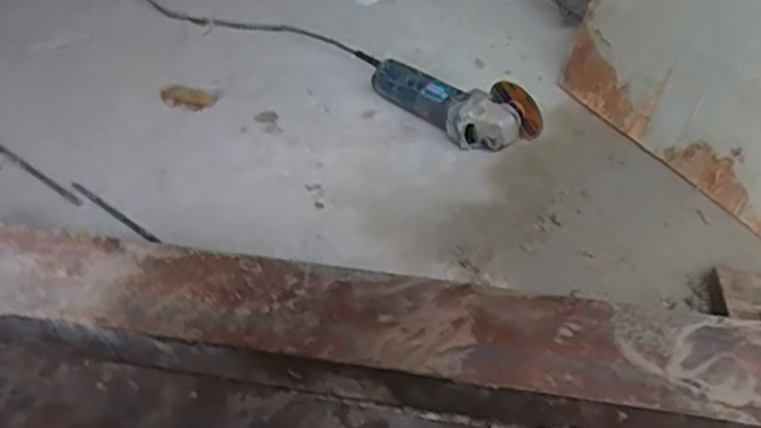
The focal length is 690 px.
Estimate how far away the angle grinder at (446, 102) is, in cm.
105.3
